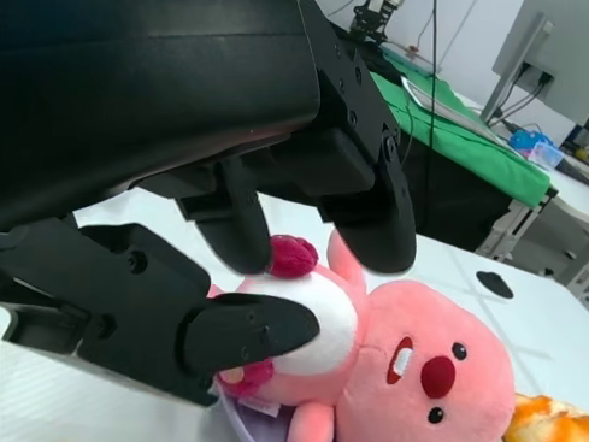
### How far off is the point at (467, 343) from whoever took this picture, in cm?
27.0cm

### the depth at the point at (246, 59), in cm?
7.4cm

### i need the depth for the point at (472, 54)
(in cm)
199.8cm

